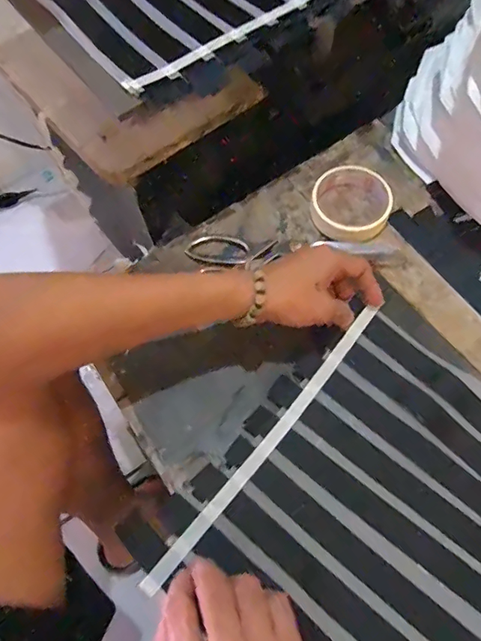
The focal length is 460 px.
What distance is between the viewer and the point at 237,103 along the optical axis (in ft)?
1.881

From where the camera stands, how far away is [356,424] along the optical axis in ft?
1.407

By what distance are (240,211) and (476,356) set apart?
29.6 cm

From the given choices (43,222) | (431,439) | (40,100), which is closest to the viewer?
(431,439)

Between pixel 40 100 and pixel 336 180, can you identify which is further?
pixel 40 100

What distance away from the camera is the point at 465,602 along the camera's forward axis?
359 mm

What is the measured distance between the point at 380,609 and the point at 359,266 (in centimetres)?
28.4

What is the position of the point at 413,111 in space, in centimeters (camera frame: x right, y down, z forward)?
(20.5, -24.9, 54.9)

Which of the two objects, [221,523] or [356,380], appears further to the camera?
[356,380]

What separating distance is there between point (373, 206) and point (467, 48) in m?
0.182

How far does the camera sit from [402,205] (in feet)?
1.746

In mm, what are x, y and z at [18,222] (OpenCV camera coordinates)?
(-523, -232, 1087)

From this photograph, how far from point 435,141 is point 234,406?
37.8 cm

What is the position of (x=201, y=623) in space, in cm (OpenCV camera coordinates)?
(-2.3, 18.1, 27.6)

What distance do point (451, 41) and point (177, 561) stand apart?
23.24 inches

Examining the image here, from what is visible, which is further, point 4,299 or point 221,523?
point 221,523

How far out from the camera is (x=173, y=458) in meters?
0.421

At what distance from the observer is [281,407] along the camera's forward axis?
0.432 metres

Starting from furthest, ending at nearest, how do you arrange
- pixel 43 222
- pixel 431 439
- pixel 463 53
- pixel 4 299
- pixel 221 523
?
pixel 43 222 → pixel 463 53 → pixel 431 439 → pixel 221 523 → pixel 4 299

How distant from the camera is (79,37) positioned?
0.478m

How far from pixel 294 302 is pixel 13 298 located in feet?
0.694

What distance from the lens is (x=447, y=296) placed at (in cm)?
48.5

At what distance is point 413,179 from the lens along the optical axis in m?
0.549
